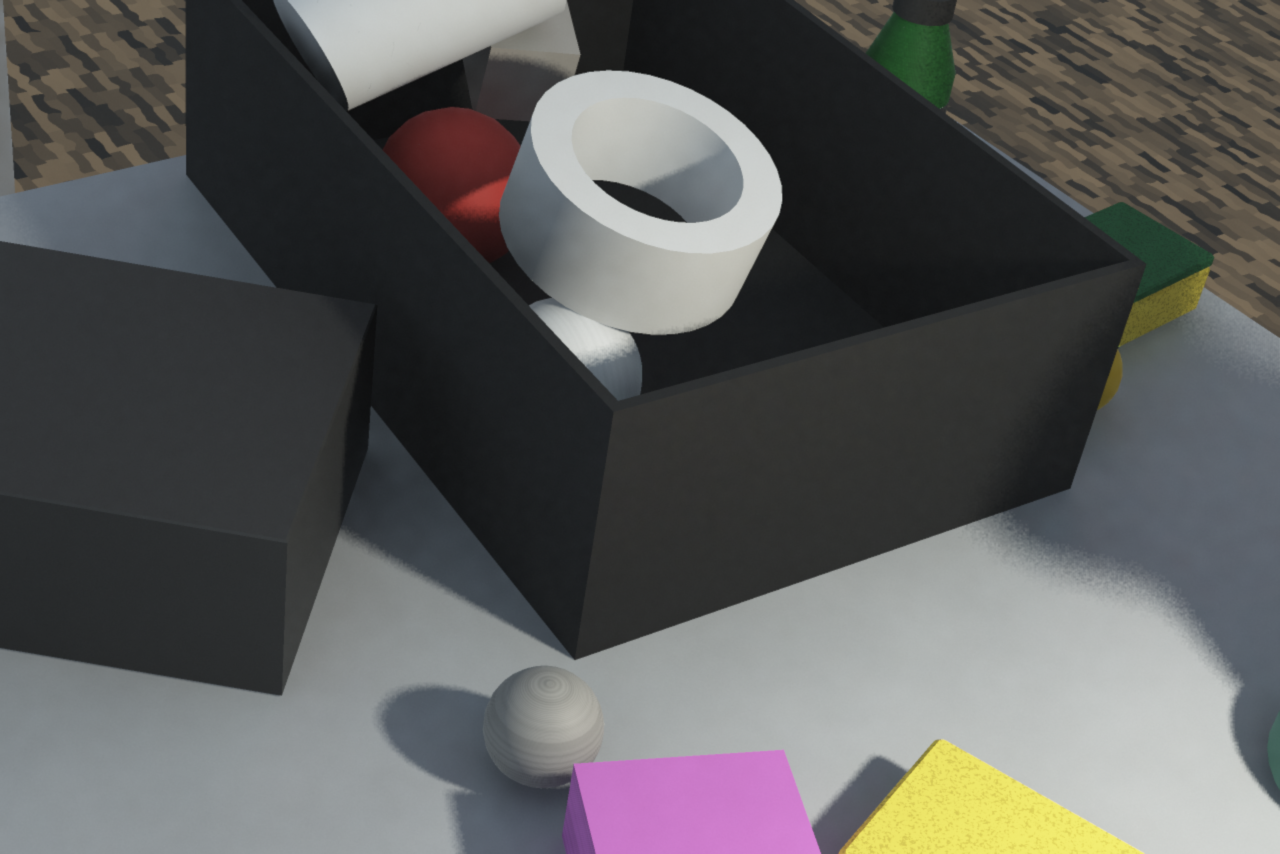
**Question:** What's the camera depth reading for the ball seen at (x=542, y=726), in cm?
**Answer:** 69.0 centimetres

**Question:** depth check: point (x=1279, y=256) vs point (x=862, y=305), which is farther
**Answer:** point (x=1279, y=256)

**Question:** Range to point (x=352, y=183), in cm?
**Answer:** 83.9 centimetres

**Question:** Nearer to camera: point (x=77, y=712), or point (x=485, y=40)?
**Answer:** point (x=77, y=712)

**Question:** How far does the camera sit from point (x=942, y=58), in cm?
**Answer:** 98.1 centimetres

**Question:** How far away from the viewer does point (x=788, y=58) sit, in cm?
**Answer:** 99.0 centimetres

